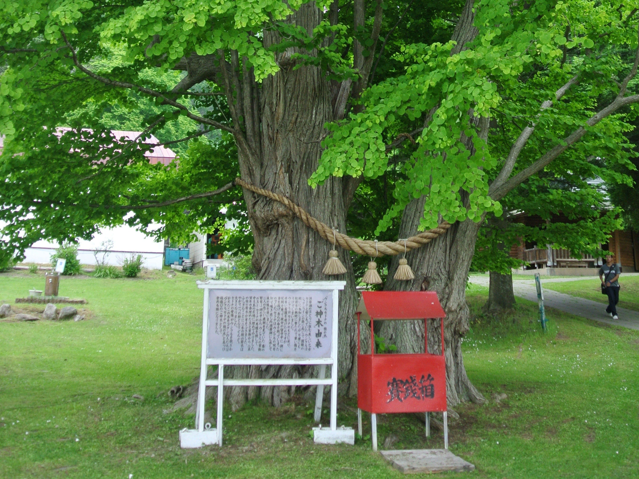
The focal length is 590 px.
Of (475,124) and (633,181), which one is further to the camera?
(633,181)

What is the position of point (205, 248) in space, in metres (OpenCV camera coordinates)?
(-5.58, 0.45, 28.66)

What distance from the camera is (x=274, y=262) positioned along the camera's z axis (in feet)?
23.8

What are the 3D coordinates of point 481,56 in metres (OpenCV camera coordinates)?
(1.48, -1.67, 5.37)

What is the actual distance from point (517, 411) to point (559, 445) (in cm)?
142

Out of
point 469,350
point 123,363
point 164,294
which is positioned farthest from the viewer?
point 164,294

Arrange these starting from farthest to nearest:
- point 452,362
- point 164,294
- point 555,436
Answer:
point 164,294, point 452,362, point 555,436

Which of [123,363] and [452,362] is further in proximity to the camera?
[123,363]

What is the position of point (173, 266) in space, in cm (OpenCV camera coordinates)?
(-748, 140, 3016)

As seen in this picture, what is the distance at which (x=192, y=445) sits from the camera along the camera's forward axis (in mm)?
5716

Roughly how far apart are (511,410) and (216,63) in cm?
620

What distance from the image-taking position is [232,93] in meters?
8.14

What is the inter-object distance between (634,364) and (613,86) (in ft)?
18.3

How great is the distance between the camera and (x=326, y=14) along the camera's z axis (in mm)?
8766

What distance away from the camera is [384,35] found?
31.4 ft

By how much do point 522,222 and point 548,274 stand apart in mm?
3210

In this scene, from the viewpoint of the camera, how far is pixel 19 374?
33.2 ft

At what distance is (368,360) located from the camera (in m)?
5.85

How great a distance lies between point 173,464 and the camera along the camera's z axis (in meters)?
5.30

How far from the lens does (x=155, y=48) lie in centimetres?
566

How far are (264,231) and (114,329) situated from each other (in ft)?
31.0

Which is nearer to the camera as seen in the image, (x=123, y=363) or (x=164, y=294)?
(x=123, y=363)

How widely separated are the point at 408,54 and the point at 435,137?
1.93m
